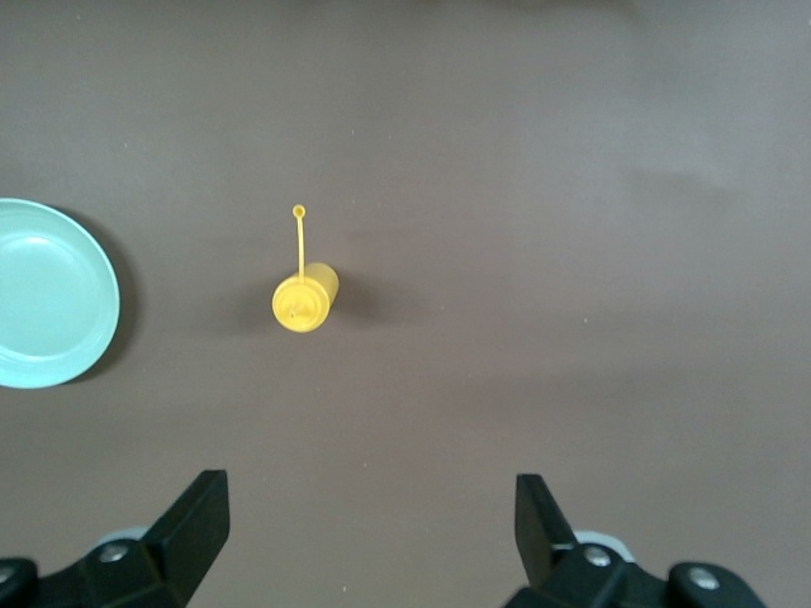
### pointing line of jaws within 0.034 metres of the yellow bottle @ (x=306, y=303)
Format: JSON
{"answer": false}

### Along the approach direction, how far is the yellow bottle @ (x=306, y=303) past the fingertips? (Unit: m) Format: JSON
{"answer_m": 0.242}

